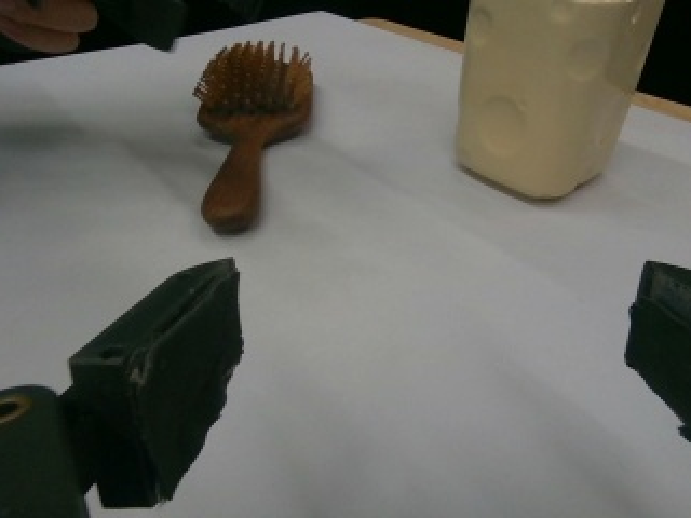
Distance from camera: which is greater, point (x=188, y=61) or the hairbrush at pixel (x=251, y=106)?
Point (x=188, y=61).

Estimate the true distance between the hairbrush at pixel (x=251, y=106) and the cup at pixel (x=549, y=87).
0.207m.

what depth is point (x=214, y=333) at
0.082m.

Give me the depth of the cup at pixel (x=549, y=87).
0.225m.

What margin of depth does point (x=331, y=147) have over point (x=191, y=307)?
0.258m.

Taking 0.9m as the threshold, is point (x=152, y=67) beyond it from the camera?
No.

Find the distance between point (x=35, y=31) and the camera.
0.263m.

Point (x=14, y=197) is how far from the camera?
0.296m.

